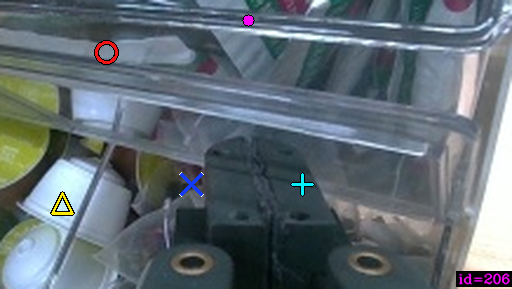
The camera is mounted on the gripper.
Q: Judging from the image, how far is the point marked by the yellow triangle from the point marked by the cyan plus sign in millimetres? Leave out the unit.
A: 151
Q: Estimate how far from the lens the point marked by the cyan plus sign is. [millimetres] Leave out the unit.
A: 96
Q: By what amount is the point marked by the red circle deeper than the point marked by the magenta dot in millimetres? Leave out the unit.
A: 30
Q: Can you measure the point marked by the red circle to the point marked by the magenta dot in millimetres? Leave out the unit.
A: 45
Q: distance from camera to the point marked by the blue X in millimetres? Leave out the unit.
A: 226
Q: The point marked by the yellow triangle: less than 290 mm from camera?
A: yes
